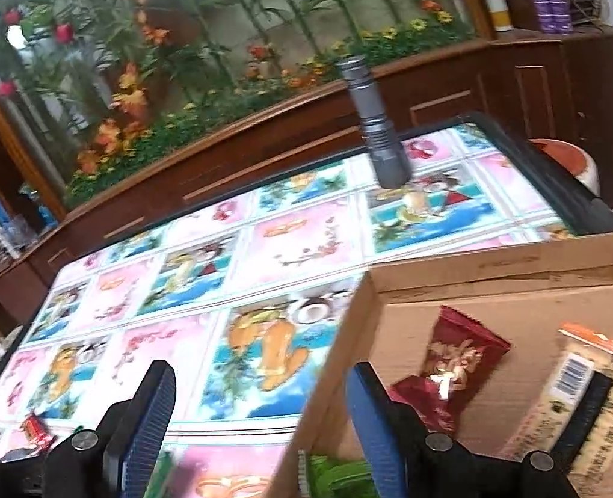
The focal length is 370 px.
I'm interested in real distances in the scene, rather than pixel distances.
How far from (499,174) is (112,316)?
1.650 ft

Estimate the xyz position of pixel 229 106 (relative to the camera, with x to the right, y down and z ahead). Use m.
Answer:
(-0.257, -0.503, 1.207)

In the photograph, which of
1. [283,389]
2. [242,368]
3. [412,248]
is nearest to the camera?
[283,389]

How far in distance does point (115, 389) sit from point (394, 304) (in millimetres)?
274

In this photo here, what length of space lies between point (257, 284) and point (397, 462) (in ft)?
1.003

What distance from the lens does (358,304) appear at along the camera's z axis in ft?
0.813

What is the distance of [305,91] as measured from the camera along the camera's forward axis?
45.38 inches

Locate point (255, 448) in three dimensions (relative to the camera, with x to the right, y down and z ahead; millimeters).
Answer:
(-30, 131, 216)

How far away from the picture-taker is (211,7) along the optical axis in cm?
101.5

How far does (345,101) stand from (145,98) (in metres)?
0.692

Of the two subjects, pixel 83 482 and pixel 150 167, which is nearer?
pixel 83 482

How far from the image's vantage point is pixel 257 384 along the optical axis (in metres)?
0.262

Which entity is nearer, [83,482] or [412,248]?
[83,482]

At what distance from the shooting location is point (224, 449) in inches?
8.76

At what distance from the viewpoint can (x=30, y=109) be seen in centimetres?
112.8

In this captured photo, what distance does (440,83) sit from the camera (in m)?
1.097

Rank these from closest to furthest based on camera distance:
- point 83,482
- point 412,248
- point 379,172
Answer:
point 83,482 → point 412,248 → point 379,172

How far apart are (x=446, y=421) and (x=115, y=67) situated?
138.8 cm

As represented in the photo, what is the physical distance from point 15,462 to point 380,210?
37.9 centimetres

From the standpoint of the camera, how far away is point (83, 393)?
12.74 inches

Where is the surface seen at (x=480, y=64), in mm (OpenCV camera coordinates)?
(607, -628, 1046)

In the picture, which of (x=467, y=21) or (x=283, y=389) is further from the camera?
(x=467, y=21)

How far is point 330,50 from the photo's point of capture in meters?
1.125
